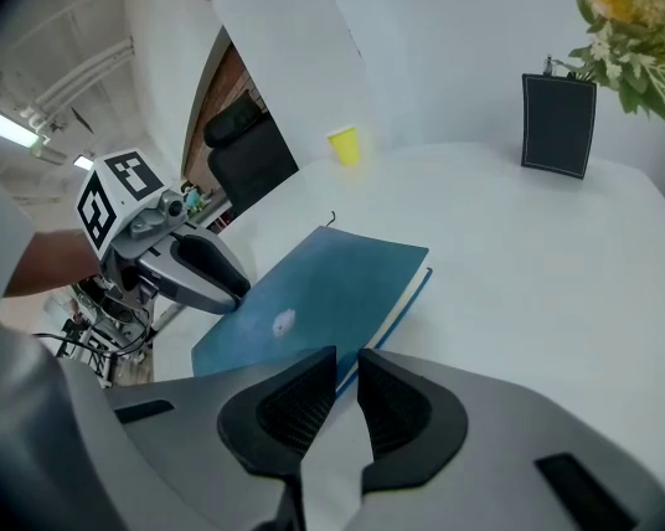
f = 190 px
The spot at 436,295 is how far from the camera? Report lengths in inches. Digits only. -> 4.6
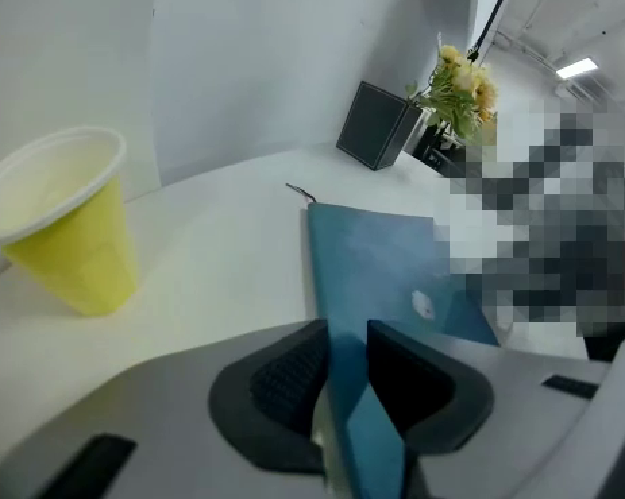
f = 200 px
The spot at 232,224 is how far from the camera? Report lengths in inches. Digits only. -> 6.5
